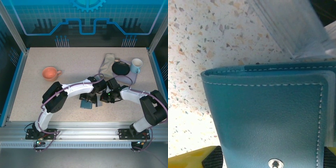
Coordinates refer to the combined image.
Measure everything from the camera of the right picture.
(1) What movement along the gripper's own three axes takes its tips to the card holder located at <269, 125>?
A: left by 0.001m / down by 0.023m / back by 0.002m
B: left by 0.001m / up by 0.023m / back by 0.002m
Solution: B
